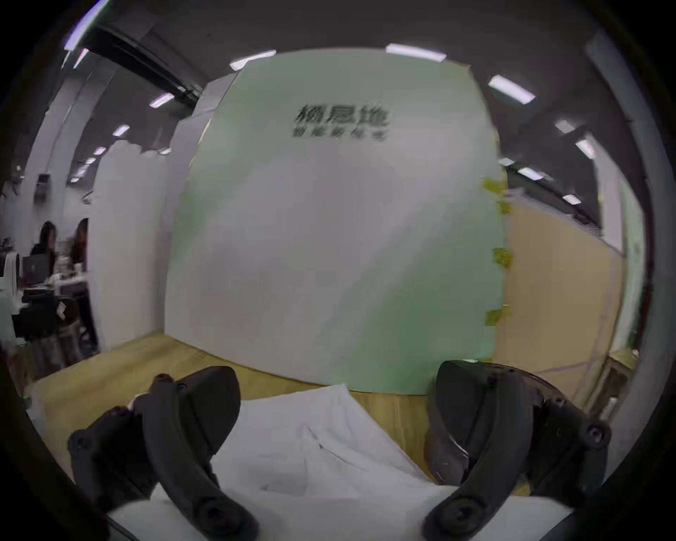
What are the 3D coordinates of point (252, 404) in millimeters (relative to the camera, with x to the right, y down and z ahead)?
(-211, 330, 397)

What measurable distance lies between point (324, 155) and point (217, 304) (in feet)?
1.847

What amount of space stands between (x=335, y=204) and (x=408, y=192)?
0.208 meters

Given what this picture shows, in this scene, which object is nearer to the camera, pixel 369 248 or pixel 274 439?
pixel 274 439

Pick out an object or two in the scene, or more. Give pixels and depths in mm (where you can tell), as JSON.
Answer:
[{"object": "green panel", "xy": [330, 238], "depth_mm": 522}, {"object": "garment", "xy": [321, 449]}]

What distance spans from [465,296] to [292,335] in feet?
1.624

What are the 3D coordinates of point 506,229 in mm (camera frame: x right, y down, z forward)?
(525, -130, 472)

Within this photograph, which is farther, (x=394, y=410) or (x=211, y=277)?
(x=211, y=277)

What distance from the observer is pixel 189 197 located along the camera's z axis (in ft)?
1.880

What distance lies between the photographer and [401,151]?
51.3 cm

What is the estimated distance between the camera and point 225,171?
56.5cm

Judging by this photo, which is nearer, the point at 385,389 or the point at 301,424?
the point at 301,424

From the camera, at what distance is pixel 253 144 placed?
0.561 meters

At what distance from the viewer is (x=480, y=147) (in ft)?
1.582

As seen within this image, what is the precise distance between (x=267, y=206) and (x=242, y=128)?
38.3 cm

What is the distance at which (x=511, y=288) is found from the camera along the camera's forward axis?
0.473 meters

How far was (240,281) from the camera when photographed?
0.542 metres

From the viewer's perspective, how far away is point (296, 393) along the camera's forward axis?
47.1 centimetres
